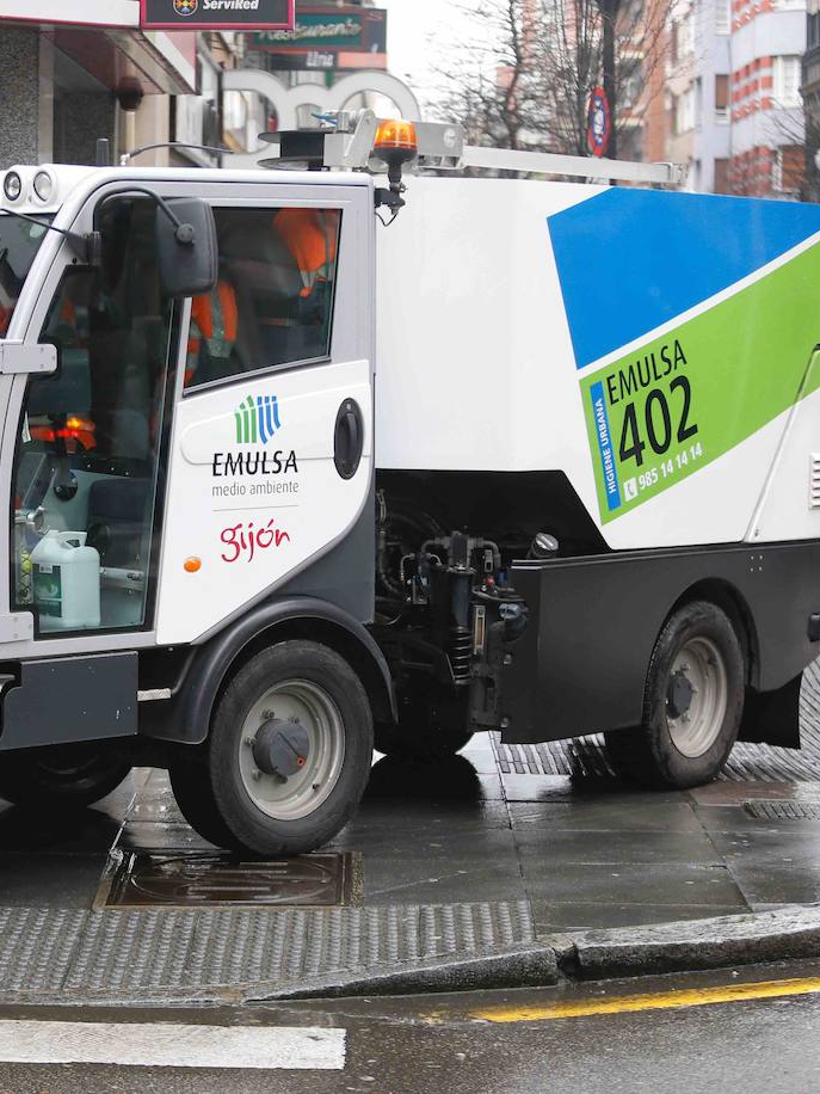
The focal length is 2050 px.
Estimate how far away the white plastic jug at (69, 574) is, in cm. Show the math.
Edges: (65, 530), (65, 631)
True size: about 33.3 cm
Apparent size = 631 - 530 = 101 px
Distance from the camera = focal length * true size / apparent size = 2050 * 33.3 / 101 = 675.9 cm
